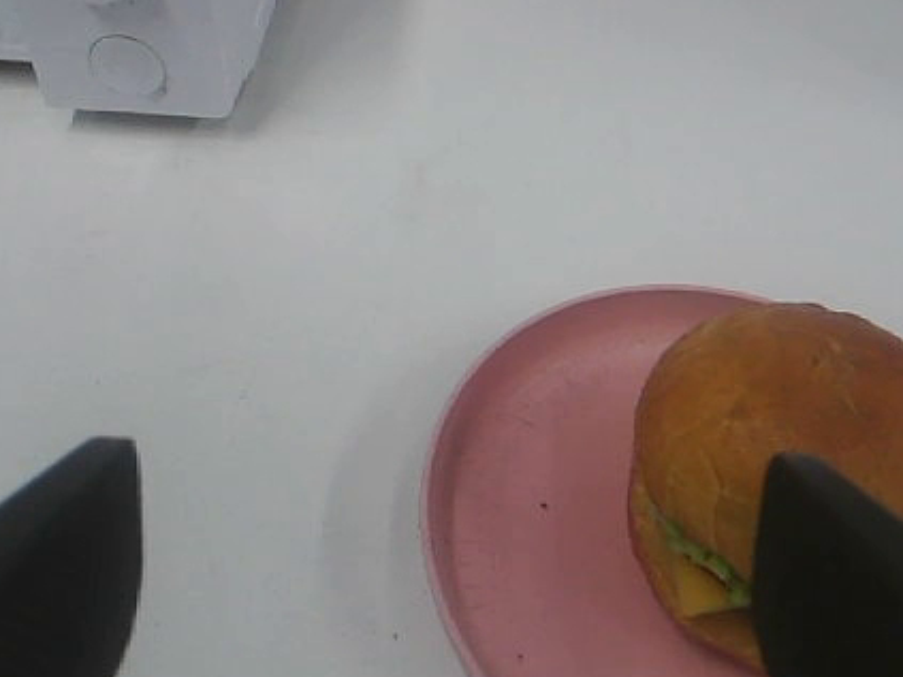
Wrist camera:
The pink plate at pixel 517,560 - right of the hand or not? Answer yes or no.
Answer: Yes.
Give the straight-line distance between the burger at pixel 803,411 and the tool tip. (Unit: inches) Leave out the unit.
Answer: 8.3
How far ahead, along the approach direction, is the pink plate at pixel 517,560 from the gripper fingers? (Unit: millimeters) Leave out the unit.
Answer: 209
